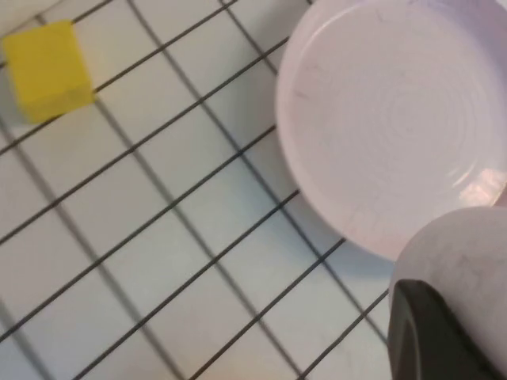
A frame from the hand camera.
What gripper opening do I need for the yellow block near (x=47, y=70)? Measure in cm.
approximately 4.4 centimetres
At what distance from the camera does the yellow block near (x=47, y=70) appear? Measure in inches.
approximately 11.5 inches
